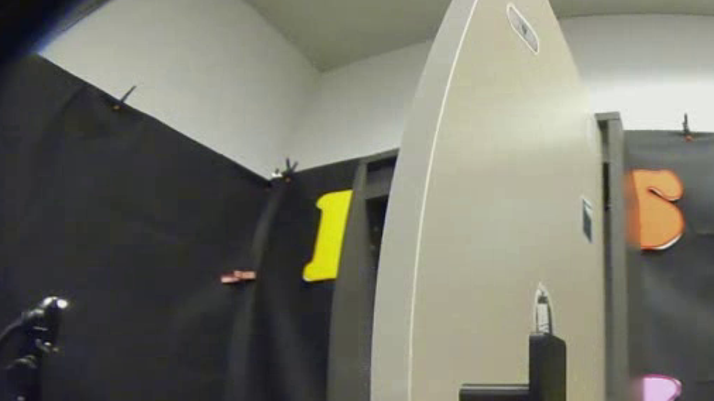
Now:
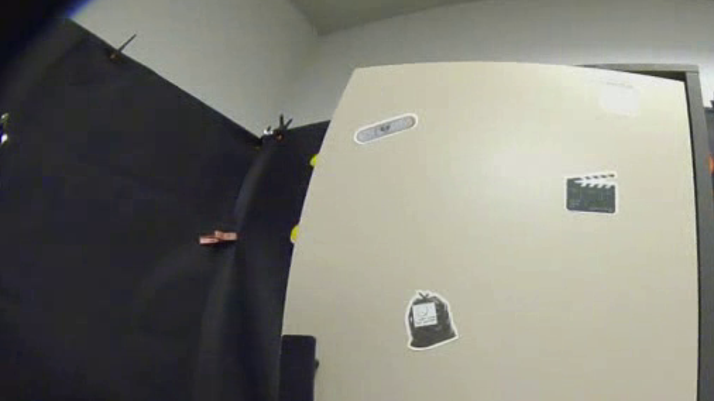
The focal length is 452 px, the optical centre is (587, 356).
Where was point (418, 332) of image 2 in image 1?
moved
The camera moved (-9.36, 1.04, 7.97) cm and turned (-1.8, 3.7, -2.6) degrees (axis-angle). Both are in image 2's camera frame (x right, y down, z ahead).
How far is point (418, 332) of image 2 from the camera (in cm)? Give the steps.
Match in image 1: it moved, so can't triangulate
Depth by eye: about 32.5 cm
